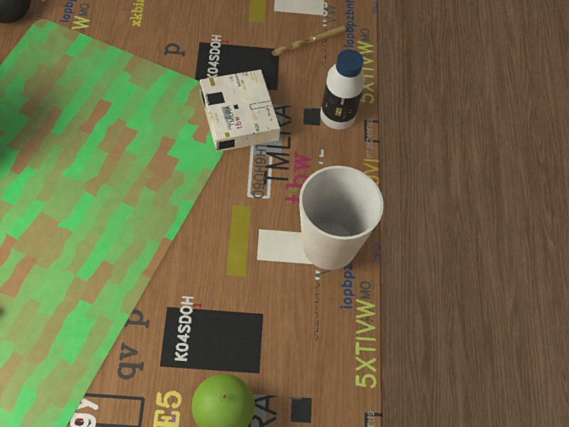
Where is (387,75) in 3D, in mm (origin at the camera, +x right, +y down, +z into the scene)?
(262, -348, 2154)

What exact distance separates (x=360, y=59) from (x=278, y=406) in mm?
392

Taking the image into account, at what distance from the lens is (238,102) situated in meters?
1.013

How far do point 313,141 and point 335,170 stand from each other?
139 mm

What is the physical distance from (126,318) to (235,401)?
0.537 feet

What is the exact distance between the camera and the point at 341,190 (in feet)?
3.028

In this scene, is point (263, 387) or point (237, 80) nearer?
point (263, 387)

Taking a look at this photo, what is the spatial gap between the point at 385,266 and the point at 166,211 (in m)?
1.000

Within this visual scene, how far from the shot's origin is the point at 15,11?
1041 mm

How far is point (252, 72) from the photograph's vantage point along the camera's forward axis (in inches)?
40.79

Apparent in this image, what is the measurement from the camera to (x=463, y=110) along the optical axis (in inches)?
83.41

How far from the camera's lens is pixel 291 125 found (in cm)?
103.6

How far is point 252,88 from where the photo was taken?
1.024m

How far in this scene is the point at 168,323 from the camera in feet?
2.952

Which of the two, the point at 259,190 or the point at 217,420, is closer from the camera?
the point at 217,420

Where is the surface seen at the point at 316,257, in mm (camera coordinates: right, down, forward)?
(35, 47, 921)

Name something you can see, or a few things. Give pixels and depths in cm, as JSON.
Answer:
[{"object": "cup", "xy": [338, 214], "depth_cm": 95.7}, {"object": "box", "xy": [239, 110], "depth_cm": 100.7}, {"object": "bottle", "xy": [343, 90], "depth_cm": 97.4}]

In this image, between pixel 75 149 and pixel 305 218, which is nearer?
pixel 305 218
